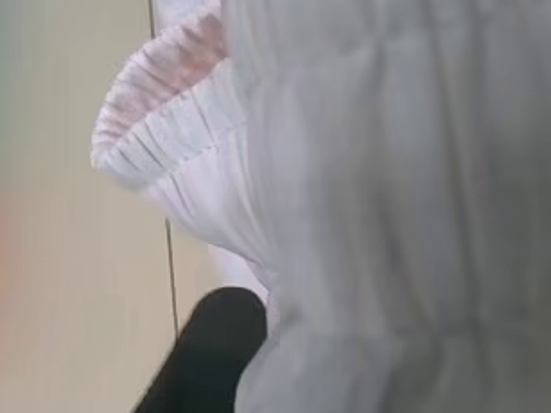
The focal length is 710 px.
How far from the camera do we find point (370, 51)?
0.247 ft

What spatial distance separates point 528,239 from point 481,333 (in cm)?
1.1

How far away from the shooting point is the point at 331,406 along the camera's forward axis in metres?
0.074

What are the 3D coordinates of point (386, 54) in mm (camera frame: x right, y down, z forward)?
(11, -16, 75)

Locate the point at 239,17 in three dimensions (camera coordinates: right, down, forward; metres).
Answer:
(-0.004, -0.022, 0.084)

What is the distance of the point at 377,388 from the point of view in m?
0.074

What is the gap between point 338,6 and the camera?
76 millimetres

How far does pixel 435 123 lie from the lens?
0.074m

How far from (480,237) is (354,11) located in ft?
0.089

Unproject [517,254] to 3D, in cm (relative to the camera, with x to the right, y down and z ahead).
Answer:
(2.6, 0.5, 7.5)

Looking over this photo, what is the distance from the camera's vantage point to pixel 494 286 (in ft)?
0.247

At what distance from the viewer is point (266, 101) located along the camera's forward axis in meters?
0.083

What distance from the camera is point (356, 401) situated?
7.4cm

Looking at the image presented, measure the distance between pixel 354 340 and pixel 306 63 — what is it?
1.21 inches

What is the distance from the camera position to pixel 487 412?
7.3cm

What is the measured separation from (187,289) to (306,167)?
215mm
